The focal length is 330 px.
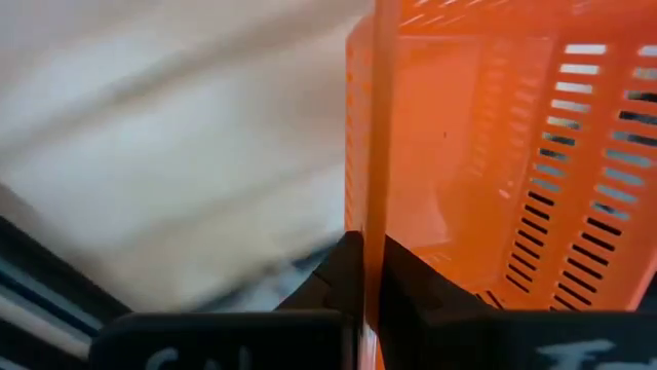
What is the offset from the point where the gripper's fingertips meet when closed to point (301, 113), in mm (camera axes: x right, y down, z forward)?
(-27, -62, 79)

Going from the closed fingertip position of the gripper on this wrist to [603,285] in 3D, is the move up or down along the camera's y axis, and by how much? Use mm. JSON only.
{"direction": "down", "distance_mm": 26}

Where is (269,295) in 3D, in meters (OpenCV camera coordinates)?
(-0.050, 0.085, 0.266)

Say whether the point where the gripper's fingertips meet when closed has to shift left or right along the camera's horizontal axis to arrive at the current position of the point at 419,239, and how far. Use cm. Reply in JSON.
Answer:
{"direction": "right", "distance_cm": 4.1}

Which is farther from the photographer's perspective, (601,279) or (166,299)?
(166,299)

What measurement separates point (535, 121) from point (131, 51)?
20.1 cm

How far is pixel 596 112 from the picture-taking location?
150 millimetres

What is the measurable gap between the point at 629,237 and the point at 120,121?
0.242 m

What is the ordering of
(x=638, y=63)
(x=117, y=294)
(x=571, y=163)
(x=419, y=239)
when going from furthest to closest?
(x=117, y=294) → (x=419, y=239) → (x=571, y=163) → (x=638, y=63)

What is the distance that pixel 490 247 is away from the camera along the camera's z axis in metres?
0.199

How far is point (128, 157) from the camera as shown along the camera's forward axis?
0.175 meters

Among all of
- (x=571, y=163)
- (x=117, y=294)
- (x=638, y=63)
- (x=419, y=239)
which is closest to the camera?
(x=638, y=63)

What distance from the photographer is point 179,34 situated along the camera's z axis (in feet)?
0.493

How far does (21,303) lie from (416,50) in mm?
254

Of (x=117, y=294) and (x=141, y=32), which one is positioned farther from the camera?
(x=117, y=294)

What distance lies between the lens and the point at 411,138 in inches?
6.51

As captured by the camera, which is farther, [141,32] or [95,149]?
[95,149]

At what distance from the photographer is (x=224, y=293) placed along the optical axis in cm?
25.1

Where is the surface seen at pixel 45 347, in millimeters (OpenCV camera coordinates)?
(-184, 102, 211)

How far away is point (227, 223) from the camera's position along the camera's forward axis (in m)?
0.217

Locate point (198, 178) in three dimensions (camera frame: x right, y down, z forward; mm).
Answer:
(-77, -6, 193)

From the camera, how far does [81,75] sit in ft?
0.487

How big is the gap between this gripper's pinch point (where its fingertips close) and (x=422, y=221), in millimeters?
88

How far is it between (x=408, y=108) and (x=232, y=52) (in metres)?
0.089

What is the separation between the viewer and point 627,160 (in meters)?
0.142

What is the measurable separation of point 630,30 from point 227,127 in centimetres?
19.0

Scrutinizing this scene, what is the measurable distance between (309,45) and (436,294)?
14.4 cm
